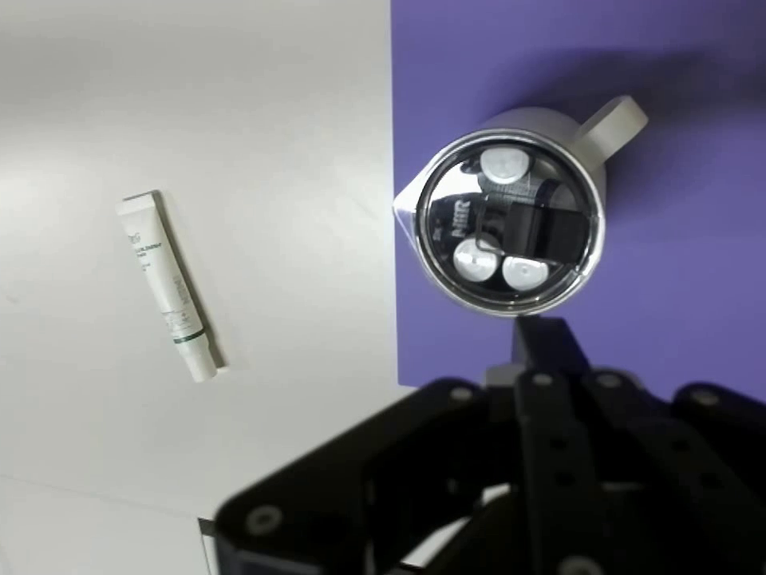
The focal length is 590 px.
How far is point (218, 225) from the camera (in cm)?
41.0
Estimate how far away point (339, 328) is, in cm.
41.7
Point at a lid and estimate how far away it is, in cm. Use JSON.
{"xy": [507, 216], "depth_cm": 25.6}
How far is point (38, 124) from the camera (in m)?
0.416
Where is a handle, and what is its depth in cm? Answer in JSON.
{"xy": [617, 122], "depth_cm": 24.3}
